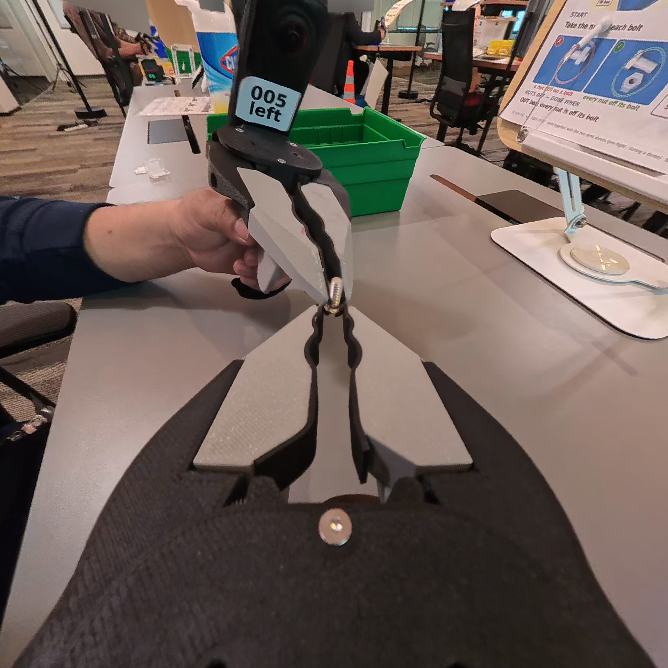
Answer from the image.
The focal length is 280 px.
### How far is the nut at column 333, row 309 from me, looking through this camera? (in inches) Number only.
5.5

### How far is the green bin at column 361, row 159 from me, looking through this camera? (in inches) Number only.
14.6

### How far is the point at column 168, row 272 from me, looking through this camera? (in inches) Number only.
11.6

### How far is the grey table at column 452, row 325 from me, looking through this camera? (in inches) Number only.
11.3

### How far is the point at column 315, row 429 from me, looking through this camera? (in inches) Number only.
3.0

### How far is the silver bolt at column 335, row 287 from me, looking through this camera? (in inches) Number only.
5.5

